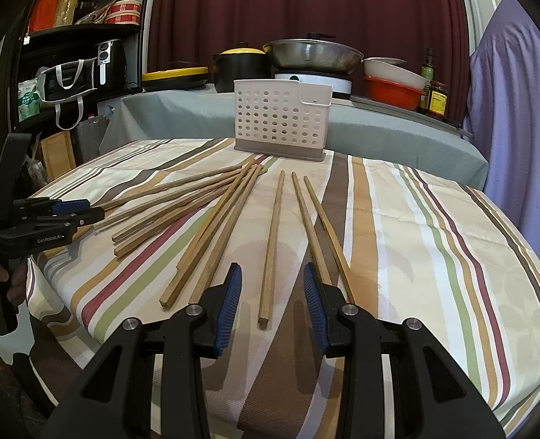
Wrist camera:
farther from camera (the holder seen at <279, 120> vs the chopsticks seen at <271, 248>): the holder
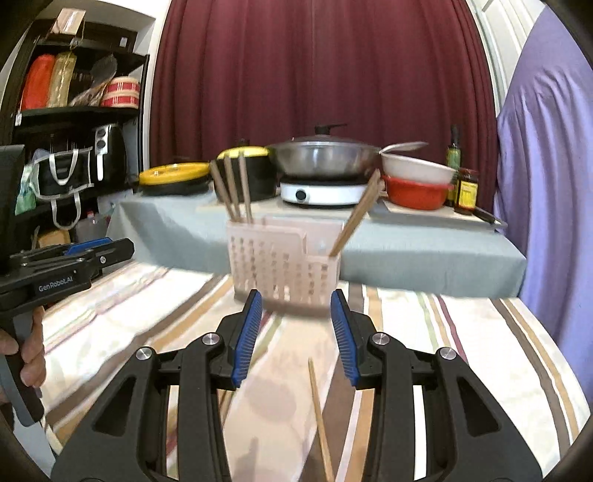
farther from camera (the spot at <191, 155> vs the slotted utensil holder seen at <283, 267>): the spot at <191, 155>
